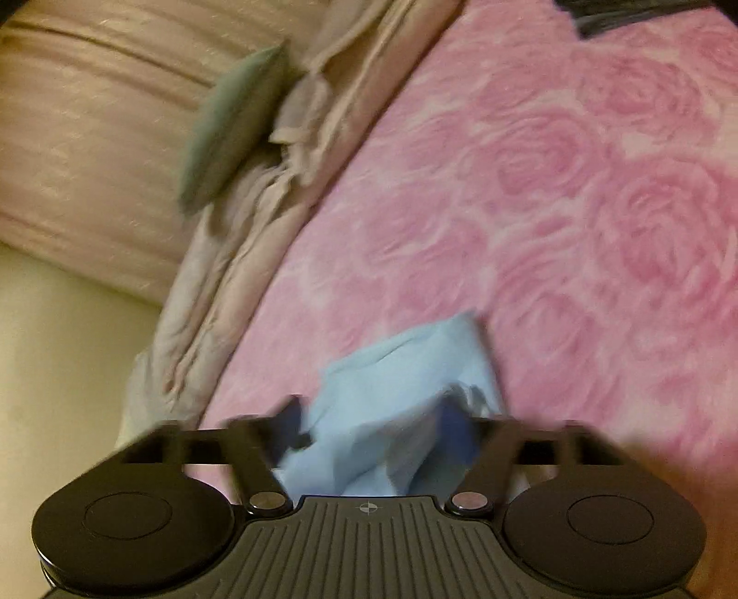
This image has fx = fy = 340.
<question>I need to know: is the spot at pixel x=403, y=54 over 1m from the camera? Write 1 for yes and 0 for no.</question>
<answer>0</answer>
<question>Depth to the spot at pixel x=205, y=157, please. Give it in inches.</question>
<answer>21.6in</answer>
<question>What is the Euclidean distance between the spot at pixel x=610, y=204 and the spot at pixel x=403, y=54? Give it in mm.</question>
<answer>486mm</answer>
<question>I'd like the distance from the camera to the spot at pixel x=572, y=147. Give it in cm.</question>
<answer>20.7cm</answer>
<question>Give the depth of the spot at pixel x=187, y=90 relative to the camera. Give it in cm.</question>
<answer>123.2cm</answer>
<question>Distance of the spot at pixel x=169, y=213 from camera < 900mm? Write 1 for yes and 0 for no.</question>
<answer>0</answer>
